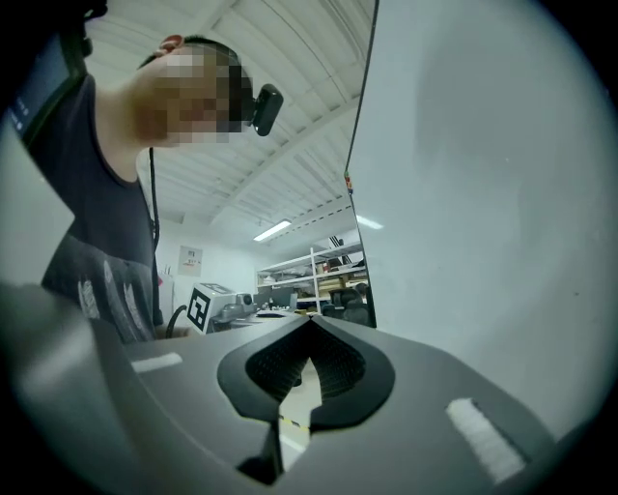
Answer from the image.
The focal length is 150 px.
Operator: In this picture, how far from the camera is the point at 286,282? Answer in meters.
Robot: 3.21 m.
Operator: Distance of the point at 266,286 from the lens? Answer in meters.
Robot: 3.57 m.
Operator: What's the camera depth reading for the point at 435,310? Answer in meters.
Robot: 0.21 m.
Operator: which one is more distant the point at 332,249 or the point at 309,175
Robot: The point at 332,249.
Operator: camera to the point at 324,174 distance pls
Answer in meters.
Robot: 2.18 m.
